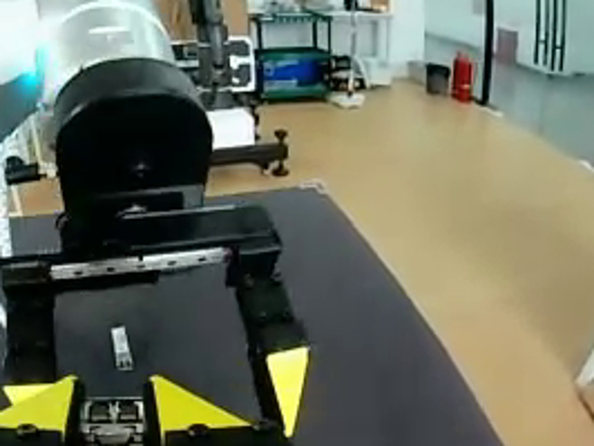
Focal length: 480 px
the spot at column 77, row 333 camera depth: 42.4 centimetres
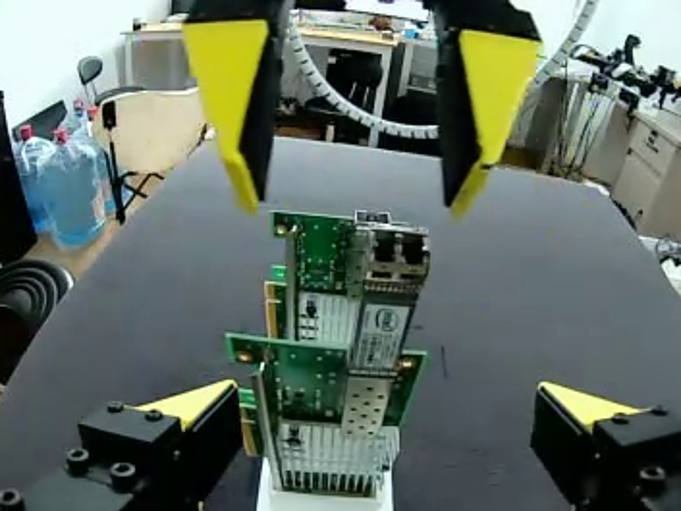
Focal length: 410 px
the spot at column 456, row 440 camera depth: 25.3 centimetres
